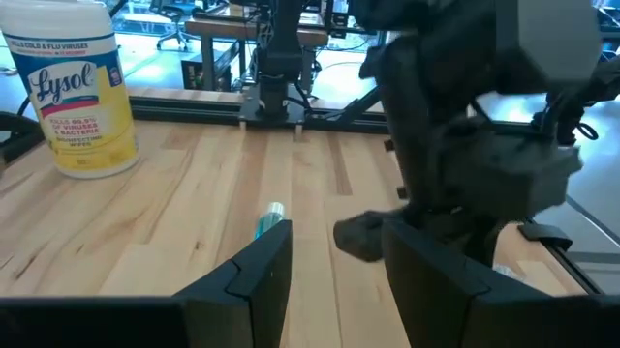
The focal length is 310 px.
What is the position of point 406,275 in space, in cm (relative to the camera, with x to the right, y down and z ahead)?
(2.6, 2.7, 8.6)

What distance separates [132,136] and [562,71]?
47.8cm

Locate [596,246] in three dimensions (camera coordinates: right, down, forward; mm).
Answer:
(1589, 388, 1733)

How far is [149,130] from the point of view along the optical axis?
562 millimetres

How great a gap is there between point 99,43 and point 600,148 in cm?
383.4

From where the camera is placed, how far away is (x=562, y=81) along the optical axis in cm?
14.3

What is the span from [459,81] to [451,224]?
97 millimetres

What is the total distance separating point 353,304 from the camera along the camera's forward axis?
298 millimetres

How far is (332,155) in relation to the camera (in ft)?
1.786

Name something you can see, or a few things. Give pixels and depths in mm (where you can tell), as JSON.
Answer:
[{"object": "yellow label", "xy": [73, 92], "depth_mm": 363}, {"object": "small teal tube", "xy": [269, 221]}]

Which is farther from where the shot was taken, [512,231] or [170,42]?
[170,42]

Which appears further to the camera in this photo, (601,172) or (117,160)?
(601,172)

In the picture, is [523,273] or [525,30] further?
[523,273]

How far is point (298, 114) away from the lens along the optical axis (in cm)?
61.7

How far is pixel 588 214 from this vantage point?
78.54 inches

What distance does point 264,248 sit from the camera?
80mm

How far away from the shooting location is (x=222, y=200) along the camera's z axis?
41.2 centimetres

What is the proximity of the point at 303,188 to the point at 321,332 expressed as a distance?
0.216 m
